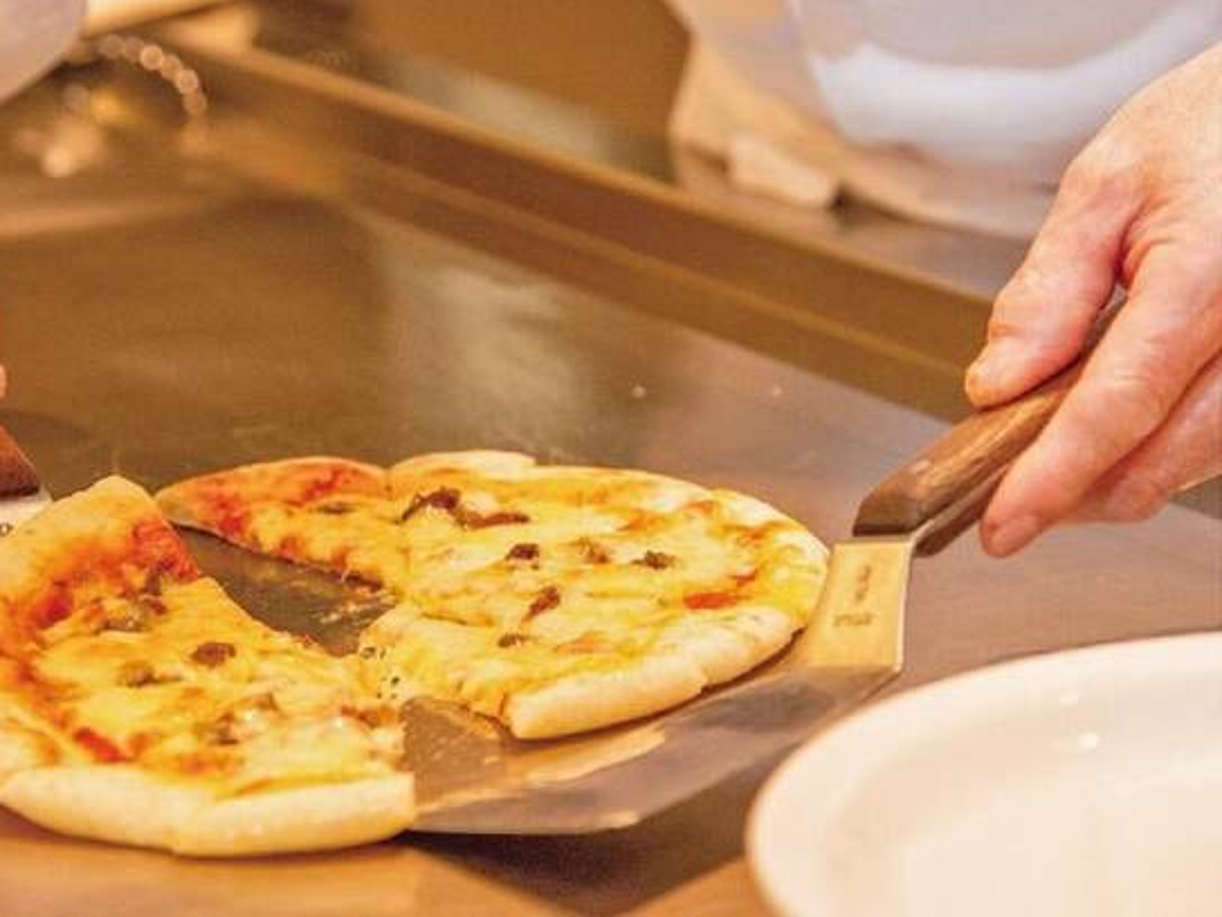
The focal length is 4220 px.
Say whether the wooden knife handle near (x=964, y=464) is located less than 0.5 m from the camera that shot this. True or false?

false

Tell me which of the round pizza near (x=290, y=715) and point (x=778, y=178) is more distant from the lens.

point (x=778, y=178)

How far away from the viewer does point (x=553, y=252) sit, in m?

1.60 m

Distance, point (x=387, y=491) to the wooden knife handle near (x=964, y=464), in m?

0.24 m

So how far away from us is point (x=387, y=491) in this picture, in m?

1.30 m

